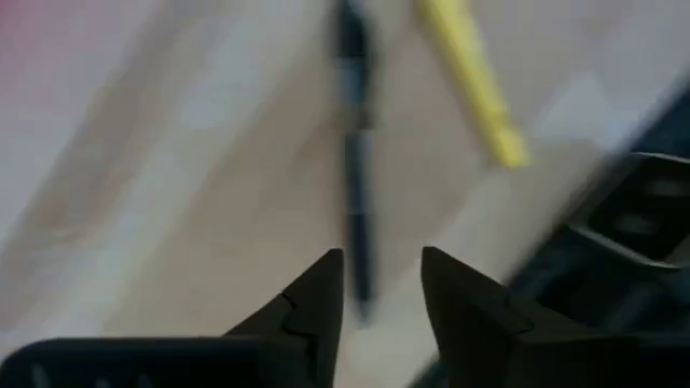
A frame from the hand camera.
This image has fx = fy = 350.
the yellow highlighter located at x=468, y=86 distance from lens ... 14.1 cm
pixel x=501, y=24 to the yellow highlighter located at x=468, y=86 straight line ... 2.5 cm
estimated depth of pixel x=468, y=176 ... 15.0 cm
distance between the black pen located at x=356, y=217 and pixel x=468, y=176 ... 5.1 cm
